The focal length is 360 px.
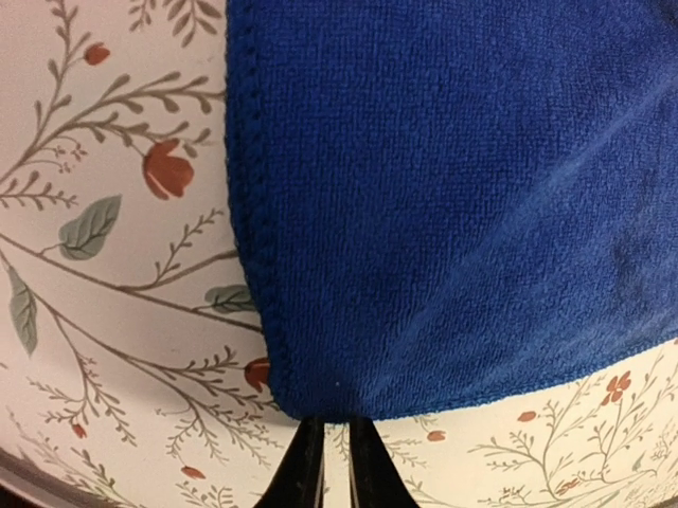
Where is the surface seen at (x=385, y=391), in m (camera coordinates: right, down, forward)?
(0.014, 0.039, 0.094)

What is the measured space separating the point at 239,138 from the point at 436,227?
4.5cm

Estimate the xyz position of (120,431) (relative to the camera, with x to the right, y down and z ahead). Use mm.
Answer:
(-72, 61, 95)

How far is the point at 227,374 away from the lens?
0.09 m

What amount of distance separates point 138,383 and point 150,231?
0.156 feet

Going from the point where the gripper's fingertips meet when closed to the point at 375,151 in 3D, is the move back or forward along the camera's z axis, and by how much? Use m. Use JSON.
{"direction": "back", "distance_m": 0.023}

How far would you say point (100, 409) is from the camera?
0.09m

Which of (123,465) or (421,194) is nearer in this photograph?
(421,194)

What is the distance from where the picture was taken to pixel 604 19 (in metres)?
0.06

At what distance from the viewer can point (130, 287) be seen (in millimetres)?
79

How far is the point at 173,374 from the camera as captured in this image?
8.8 centimetres

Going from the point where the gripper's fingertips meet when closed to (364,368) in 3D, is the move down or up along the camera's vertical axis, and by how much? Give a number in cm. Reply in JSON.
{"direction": "up", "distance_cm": 2.1}

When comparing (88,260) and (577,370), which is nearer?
(88,260)

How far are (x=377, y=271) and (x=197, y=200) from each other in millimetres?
42

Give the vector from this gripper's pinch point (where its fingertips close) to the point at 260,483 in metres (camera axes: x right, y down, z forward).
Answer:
(-0.027, 0.031, 0.014)

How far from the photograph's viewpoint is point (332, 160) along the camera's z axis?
0.07 meters

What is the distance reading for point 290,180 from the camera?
7.2 centimetres

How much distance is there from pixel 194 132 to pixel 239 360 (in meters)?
0.06

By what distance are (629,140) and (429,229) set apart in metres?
0.07

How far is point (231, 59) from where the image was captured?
0.06 metres

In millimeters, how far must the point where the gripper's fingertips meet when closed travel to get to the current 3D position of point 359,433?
14

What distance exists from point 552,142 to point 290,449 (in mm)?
93

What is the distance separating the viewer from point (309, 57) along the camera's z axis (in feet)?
0.21

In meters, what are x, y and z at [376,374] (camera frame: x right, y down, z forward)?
(0.011, 0.033, 0.090)

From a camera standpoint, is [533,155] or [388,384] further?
[388,384]
